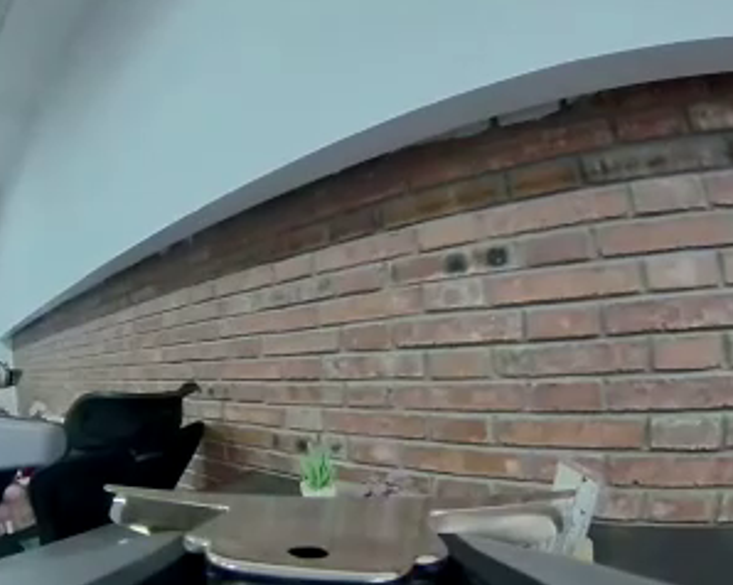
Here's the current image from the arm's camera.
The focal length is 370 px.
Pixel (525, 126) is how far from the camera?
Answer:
~60.7cm
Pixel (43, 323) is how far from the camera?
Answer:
~207.2cm
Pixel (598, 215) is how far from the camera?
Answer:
~54.4cm
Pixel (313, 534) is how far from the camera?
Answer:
~8.9cm
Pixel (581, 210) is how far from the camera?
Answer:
~55.8cm
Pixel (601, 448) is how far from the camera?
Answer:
~50.5cm
